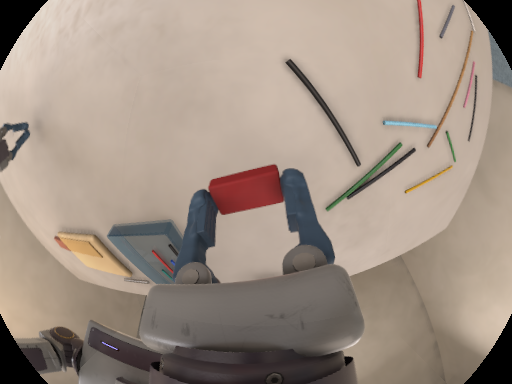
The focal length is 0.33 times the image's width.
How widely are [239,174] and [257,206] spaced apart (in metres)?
0.027

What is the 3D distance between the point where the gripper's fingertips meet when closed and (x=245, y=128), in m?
0.097

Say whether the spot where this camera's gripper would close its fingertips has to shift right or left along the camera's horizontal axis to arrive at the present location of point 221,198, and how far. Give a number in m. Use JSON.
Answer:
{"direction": "left", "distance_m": 0.018}

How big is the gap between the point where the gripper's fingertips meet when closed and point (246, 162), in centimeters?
9.8

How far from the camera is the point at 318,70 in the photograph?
0.479 ft

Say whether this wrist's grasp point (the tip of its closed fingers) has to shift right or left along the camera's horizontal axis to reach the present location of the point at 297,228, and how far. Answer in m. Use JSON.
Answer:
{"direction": "right", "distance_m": 0.029}

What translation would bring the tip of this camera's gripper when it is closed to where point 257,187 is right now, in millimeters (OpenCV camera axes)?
(7, -3, -8)

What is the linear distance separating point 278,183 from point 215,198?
0.045m

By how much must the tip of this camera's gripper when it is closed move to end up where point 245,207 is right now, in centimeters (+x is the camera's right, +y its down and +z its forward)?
(-0.1, 1.1, 0.3)

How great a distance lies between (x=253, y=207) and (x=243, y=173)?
2.7cm

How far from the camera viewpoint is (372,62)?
0.131 metres

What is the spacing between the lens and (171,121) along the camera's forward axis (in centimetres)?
17.4

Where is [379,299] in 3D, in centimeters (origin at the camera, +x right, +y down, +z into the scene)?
(134.5, 117.1, 125.1)

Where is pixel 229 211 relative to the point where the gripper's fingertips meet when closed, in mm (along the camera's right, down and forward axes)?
(-14, 14, 4)

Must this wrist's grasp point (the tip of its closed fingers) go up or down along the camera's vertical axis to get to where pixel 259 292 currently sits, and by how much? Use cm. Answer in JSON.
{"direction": "down", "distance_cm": 2.8}

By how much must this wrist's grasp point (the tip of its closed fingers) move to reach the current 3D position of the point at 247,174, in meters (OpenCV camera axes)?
(0.001, -0.012, -0.009)

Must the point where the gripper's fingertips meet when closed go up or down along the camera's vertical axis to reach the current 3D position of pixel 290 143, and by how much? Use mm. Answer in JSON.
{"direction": "up", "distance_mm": 59}

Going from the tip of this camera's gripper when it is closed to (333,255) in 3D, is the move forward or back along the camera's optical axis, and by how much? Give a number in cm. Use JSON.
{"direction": "back", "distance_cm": 6.0}

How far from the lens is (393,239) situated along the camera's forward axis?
1.196 feet

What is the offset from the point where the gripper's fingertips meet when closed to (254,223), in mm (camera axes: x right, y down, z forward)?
(4, 52, 157)
